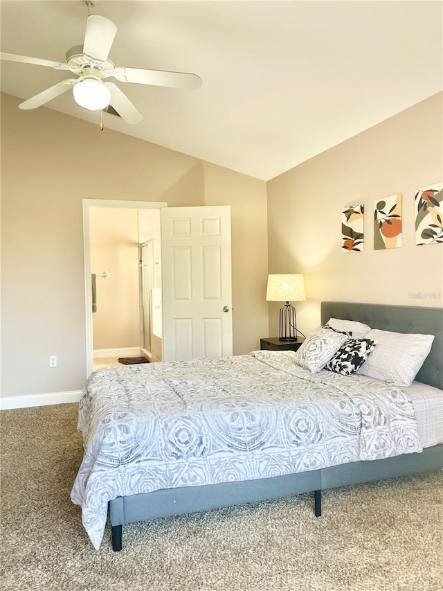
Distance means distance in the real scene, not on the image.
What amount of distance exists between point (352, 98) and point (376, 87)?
0.71 feet

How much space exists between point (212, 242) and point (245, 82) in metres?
1.84

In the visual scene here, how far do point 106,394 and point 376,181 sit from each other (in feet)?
8.47

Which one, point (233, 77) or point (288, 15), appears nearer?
point (288, 15)

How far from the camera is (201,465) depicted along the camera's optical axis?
199cm

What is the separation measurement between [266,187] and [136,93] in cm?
205

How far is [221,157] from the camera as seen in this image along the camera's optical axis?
457 cm

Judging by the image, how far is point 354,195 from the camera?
136 inches

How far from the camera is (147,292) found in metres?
6.59

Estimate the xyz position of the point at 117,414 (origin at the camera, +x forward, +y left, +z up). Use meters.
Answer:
(2.02, 0.53, -0.60)

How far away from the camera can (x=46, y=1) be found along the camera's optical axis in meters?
2.52

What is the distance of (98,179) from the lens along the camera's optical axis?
4.43 meters

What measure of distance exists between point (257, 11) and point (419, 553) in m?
2.91

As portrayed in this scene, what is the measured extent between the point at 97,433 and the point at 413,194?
2.59 m

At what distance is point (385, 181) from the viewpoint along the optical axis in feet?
10.2

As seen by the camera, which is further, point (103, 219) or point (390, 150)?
point (103, 219)

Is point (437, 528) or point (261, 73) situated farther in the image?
point (261, 73)

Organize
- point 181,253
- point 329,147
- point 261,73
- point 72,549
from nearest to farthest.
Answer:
1. point 72,549
2. point 261,73
3. point 329,147
4. point 181,253

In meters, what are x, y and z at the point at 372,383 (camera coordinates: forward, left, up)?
(2.56, -0.96, -0.56)

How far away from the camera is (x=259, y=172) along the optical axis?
4.76 metres

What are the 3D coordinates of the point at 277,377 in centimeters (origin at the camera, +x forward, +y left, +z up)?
(277, -39, -57)

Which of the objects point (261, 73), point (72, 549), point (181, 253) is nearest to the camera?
point (72, 549)

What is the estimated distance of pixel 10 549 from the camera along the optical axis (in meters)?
1.95
